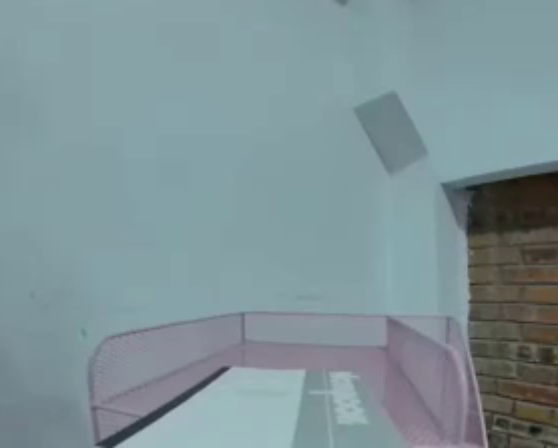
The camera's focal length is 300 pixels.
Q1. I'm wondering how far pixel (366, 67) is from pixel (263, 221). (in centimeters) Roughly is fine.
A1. 62 centimeters

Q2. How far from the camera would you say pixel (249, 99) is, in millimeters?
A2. It's 686 millimeters away.

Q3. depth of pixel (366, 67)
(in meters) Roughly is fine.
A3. About 0.91 meters.

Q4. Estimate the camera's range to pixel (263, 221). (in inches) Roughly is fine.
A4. Maybe 25 inches.

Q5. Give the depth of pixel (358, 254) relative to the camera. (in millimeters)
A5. 803 millimeters.

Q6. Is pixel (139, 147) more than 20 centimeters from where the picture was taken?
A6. Yes.

